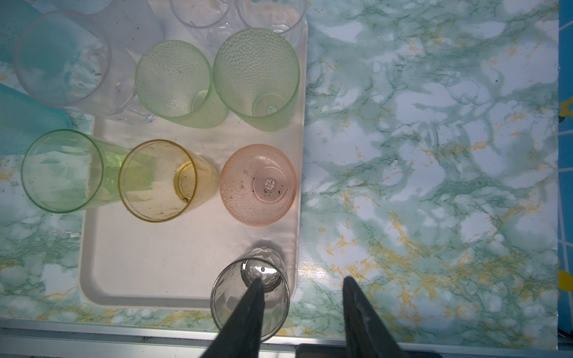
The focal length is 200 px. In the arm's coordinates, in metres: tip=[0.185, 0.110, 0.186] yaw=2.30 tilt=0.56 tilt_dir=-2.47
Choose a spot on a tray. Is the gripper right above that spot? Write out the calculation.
Tray: pixel (146, 264)
Where the gripper would land: (294, 226)
Offset right in the image ≈ -0.193 m
Offset up in the image ≈ -0.045 m
Image right, in the arm's axes = (cos(yaw), sin(yaw)) = (cos(2.30), sin(2.30)) = (-0.666, 0.746)
Image up, in the arm's axes = (-sin(yaw), cos(yaw)) = (-0.746, -0.666)
Move = offset right × image right + offset up × image up = -0.193 × (-0.666, 0.746) + (-0.045) × (-0.746, -0.666) = (0.162, -0.114) m
Target = tip + move = (0.185, 0.110) + (0.162, -0.114) = (0.347, -0.004) m
Length of the move = √(0.162² + (-0.114)²) = 0.198 m
Lined up (within 0.02 m)? 0.198 ≥ 0.02, so no
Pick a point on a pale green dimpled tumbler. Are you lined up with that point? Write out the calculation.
Pale green dimpled tumbler: pixel (164, 73)
Where the gripper would land: (294, 226)
Offset right in the image ≈ -0.130 m
Offset up in the image ≈ 0.151 m
Image right, in the arm's axes = (cos(yaw), sin(yaw)) = (cos(2.30), sin(2.30)) = (-0.666, 0.746)
Image up, in the arm's axes = (-sin(yaw), cos(yaw)) = (-0.746, -0.666)
Move = offset right × image right + offset up × image up = -0.130 × (-0.666, 0.746) + 0.151 × (-0.746, -0.666) = (-0.026, -0.198) m
Target = tip + move = (0.185, 0.110) + (-0.026, -0.198) = (0.159, -0.088) m
Length of the move = √((-0.026)² + (-0.198)²) = 0.200 m
Lined up (within 0.02 m)? 0.200 ≥ 0.02, so no
